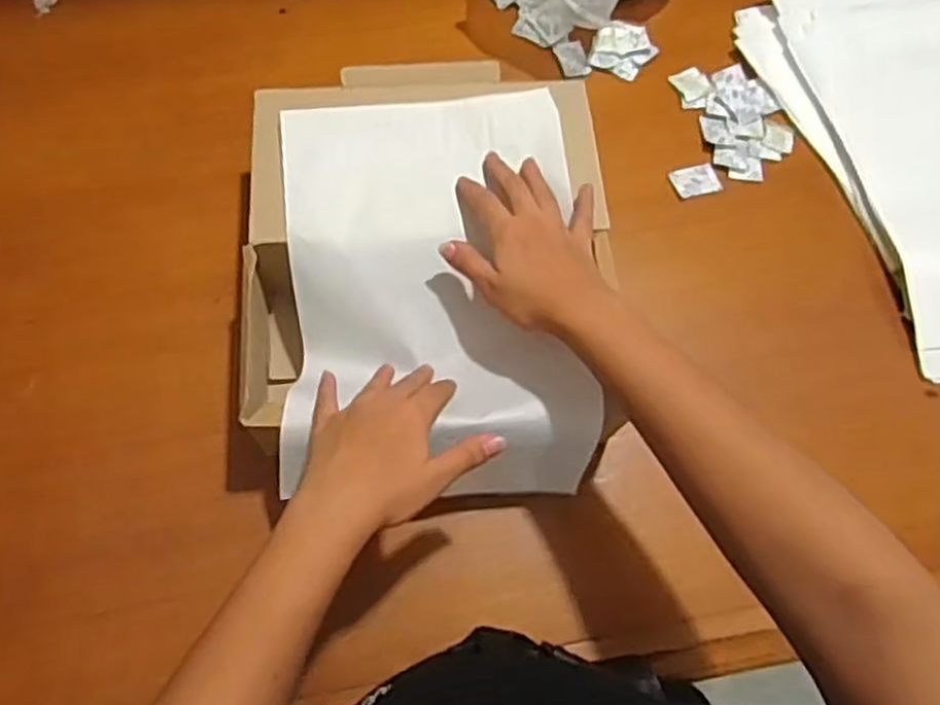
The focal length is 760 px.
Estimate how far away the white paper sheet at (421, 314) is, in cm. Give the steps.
Endpoints: (467, 97), (467, 498)
Actual span ≈ 30.3 cm
Apparent span = 498 − 97 = 401 px
Depth = focal length × actual span ÷ apparent span = 760 × 30.3 ÷ 401 = 57.4 cm
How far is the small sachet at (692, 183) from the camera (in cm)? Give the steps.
Endpoints: (672, 187), (720, 176)
Actual span ≈ 4.5 cm
Apparent span = √((720 − 672)² + (187 − 176)²) = 49 px
Depth = focal length × actual span ÷ apparent span = 760 × 4.5 ÷ 49 = 69.8 cm
